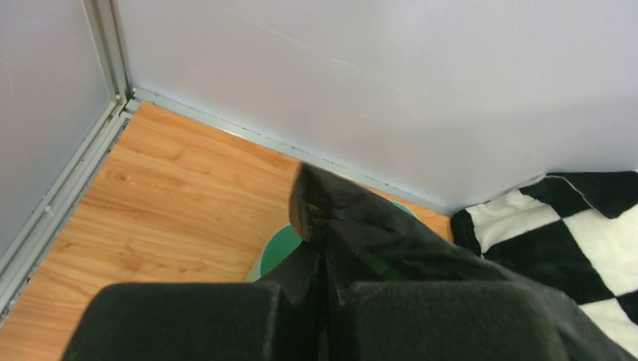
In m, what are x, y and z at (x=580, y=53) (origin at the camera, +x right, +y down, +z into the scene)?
(0.323, -0.166, 0.406)

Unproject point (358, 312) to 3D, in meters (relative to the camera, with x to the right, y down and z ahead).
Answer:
(0.003, 0.013, 0.034)

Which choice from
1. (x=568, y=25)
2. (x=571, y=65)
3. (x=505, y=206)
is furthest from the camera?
(x=505, y=206)

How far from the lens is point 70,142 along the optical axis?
20.30 inches

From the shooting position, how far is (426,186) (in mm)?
717

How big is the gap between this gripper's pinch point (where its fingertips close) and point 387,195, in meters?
0.587

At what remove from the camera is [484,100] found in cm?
49.4

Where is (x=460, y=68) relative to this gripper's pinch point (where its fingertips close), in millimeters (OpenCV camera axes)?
(192, -181, 305)

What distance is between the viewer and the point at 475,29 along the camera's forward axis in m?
0.404

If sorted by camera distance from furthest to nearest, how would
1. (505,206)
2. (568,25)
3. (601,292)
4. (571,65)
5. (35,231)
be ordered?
(505,206) > (601,292) > (35,231) > (571,65) > (568,25)

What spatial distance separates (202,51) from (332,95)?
216 millimetres

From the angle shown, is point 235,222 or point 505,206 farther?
point 505,206

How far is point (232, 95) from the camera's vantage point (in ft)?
1.892

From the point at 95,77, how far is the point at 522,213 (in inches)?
32.19

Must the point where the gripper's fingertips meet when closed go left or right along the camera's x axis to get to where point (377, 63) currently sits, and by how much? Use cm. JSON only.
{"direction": "right", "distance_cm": 7.7}

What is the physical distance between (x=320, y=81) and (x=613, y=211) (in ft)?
1.765

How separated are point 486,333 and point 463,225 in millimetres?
757

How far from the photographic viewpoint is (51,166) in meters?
0.487

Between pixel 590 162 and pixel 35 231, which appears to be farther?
pixel 590 162

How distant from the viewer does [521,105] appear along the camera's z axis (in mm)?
491

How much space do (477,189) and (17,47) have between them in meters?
0.768

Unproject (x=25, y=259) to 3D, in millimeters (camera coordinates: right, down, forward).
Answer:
(-410, 104, 440)

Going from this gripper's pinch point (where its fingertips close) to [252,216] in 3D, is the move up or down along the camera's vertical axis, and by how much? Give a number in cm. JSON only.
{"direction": "down", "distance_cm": 3.9}

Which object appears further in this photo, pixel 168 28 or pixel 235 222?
pixel 235 222

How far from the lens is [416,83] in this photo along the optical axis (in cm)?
48.7

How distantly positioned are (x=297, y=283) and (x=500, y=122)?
1.809 ft

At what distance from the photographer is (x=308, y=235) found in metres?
0.119
